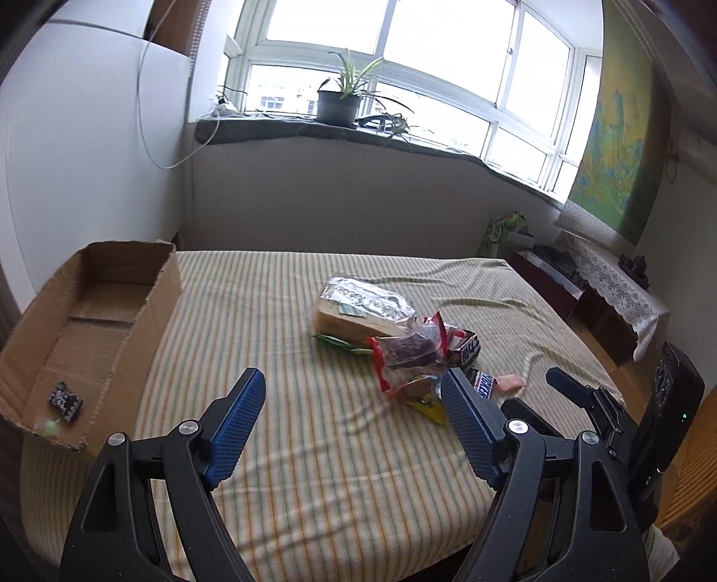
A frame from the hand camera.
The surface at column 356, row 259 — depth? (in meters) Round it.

0.44 meters

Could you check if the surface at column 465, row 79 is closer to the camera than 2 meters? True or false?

true

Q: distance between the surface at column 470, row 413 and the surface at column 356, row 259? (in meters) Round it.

0.38 meters

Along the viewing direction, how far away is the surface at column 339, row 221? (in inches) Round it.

33 inches

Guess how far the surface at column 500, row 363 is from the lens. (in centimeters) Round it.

31 centimeters

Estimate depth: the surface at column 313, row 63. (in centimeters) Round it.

103 centimeters

